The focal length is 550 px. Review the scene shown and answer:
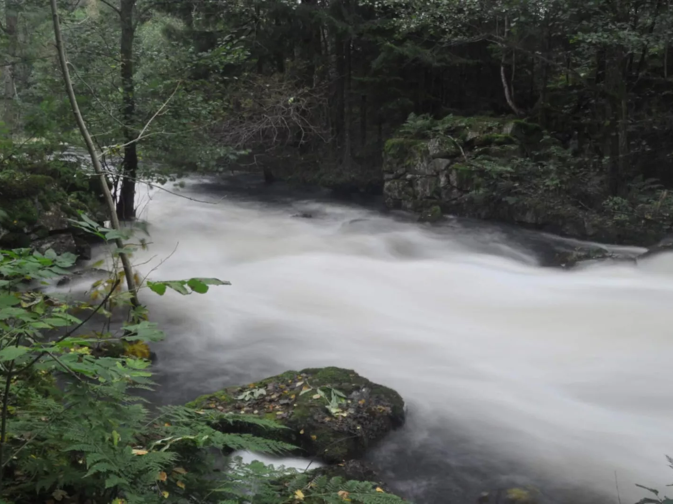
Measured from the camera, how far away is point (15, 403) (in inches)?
114

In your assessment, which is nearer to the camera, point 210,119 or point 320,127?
point 210,119

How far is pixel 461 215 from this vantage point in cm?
1324

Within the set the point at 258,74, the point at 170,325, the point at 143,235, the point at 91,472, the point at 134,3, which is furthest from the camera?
the point at 258,74

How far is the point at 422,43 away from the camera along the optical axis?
1544cm

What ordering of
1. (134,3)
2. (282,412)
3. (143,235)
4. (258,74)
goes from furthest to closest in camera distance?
(258,74) > (143,235) > (134,3) > (282,412)

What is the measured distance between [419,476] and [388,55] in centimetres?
1219

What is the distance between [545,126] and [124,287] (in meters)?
11.6

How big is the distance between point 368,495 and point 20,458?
160 cm

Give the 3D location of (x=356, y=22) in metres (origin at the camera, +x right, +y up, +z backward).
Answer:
(0.55, 6.31, -15.23)

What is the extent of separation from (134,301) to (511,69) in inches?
595

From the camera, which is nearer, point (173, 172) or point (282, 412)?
point (282, 412)

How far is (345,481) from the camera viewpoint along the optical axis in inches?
146

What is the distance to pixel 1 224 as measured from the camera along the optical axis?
760cm

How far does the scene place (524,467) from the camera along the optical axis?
443cm

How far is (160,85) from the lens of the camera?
288 inches

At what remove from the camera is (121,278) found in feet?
12.2

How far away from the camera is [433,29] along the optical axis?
43.9 feet

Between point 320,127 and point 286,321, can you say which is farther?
point 320,127

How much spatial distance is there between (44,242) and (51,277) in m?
6.88

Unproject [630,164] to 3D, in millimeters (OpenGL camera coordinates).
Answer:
(6489, 1931, -12366)

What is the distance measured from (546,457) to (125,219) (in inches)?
354

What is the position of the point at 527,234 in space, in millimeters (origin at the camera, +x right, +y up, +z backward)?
(4186, 378, -12208)
